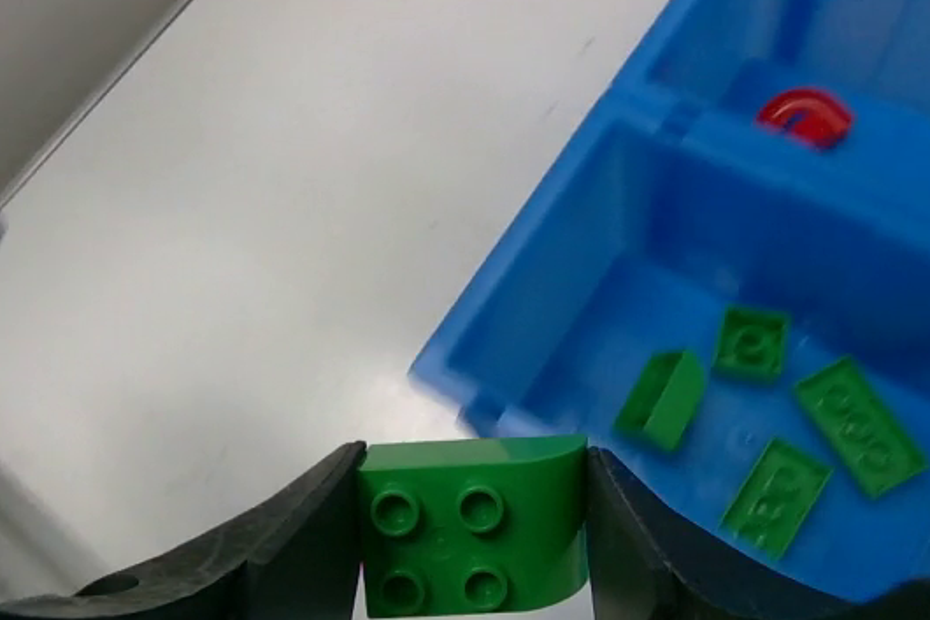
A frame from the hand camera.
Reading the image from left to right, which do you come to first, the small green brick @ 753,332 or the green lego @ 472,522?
the green lego
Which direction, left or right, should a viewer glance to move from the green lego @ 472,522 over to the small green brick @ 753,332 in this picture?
right
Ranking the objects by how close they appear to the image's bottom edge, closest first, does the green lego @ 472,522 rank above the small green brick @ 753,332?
yes
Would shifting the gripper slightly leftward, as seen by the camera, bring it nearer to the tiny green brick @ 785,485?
no
